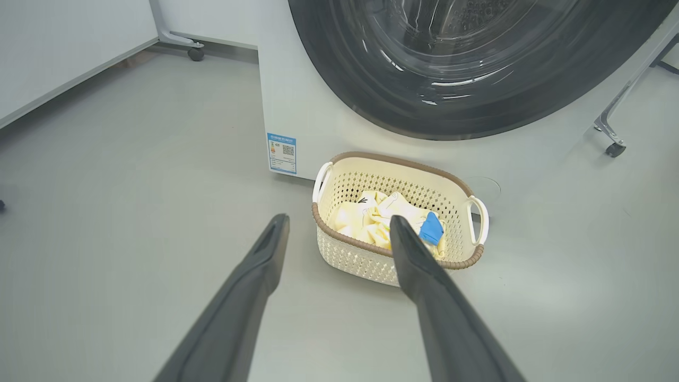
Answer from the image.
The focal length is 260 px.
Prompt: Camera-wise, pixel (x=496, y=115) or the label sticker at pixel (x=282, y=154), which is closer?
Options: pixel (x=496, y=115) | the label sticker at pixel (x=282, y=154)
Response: pixel (x=496, y=115)

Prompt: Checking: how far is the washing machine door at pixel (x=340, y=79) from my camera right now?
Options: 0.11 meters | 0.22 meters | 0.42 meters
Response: 0.42 meters

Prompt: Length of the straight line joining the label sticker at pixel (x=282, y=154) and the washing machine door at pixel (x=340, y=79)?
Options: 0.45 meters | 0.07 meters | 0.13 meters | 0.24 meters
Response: 0.24 meters

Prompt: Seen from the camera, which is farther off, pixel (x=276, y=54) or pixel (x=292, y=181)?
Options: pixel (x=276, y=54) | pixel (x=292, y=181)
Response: pixel (x=292, y=181)

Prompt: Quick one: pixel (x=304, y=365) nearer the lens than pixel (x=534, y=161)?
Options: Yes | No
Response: Yes

